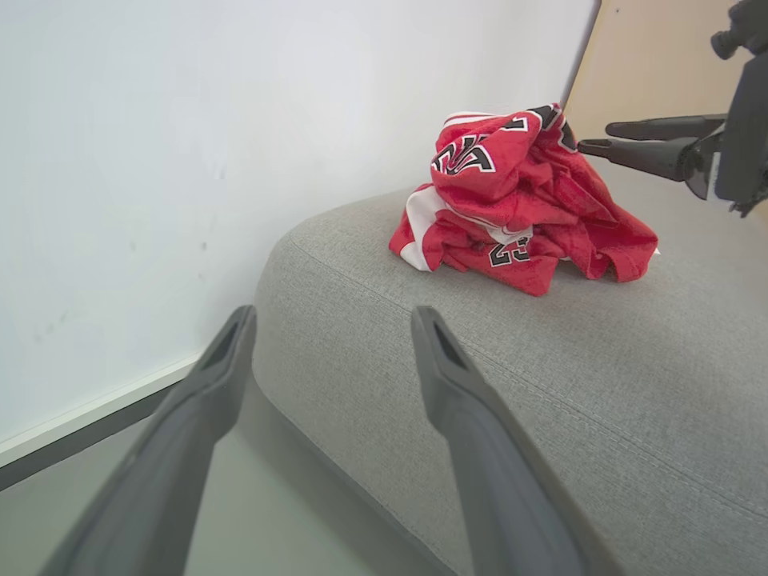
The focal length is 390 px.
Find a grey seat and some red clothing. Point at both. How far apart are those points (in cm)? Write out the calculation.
Grey seat: pixel (618, 385), depth ≈ 28.4 cm
Red clothing: pixel (514, 208), depth ≈ 31.1 cm
Difference in the image plane ≈ 15.4 cm
Depth difference = 31.1 - 28.4 = 2.7 cm
Total distance = sqrt(difference in the image plane^2 + depth difference^2) = sqrt(15.4^2 + 2.7^2) = 15.6 cm
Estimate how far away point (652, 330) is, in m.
0.32
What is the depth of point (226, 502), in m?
0.50
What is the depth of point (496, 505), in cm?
7.0
